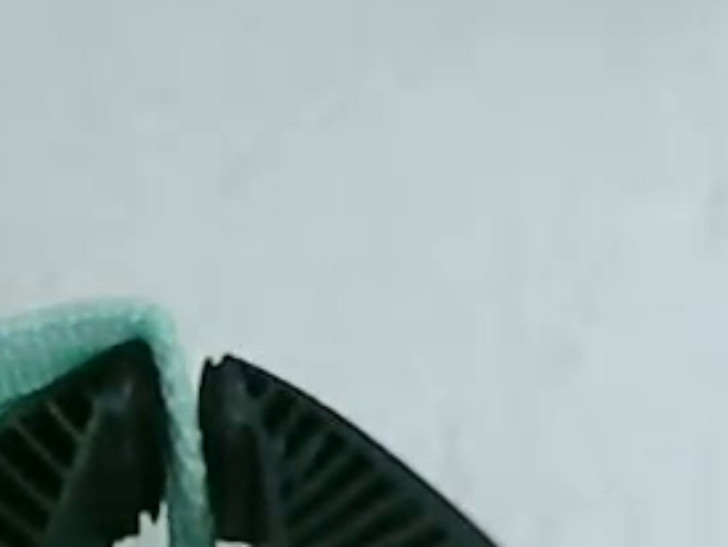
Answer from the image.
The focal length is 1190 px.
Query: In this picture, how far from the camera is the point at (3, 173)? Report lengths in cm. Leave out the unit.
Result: 30.8
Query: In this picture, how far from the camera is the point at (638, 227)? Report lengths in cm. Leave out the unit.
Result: 33.7
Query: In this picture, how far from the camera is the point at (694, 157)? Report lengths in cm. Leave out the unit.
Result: 34.8
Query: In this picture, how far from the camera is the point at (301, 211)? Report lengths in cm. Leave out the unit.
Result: 32.1
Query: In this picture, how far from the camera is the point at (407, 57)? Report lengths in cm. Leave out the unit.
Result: 34.2
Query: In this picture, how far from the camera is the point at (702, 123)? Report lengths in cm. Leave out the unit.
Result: 35.2
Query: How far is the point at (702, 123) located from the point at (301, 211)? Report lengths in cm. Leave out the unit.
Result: 12.0
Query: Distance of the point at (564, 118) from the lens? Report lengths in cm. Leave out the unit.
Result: 34.5
